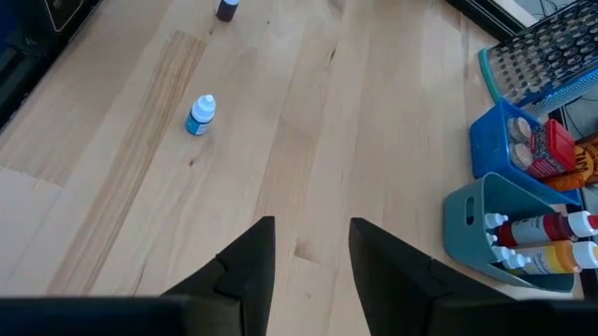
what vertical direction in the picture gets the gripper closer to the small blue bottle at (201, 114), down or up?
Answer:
up
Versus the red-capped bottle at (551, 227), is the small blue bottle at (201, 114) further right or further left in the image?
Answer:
left
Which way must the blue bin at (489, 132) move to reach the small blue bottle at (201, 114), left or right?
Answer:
left
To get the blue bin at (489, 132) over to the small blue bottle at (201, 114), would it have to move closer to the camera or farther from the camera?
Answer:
closer
